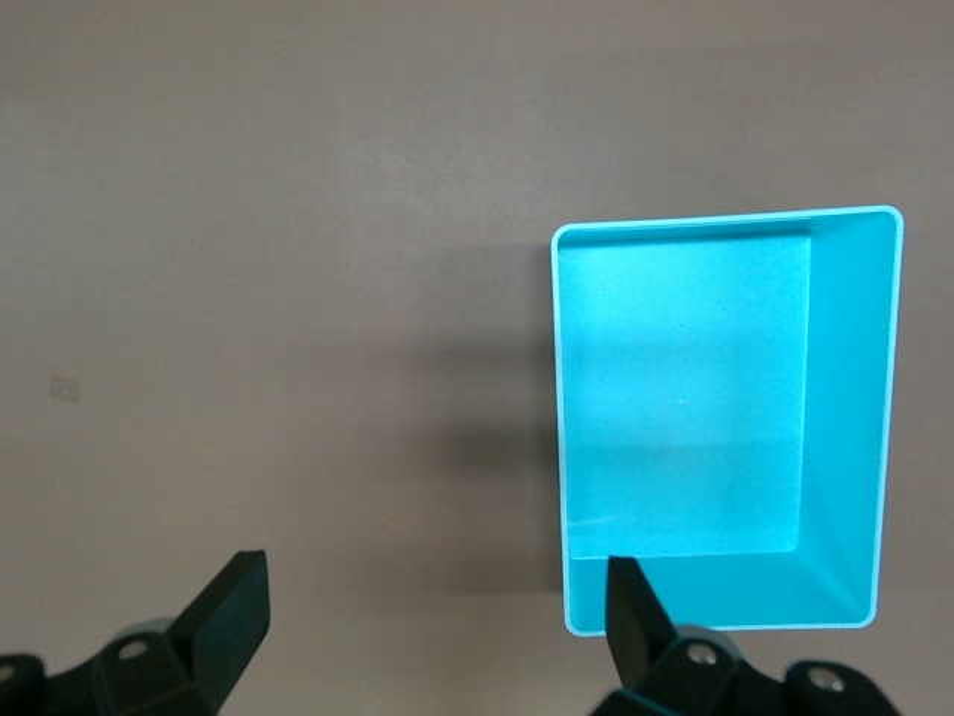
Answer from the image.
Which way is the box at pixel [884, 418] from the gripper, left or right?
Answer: Right
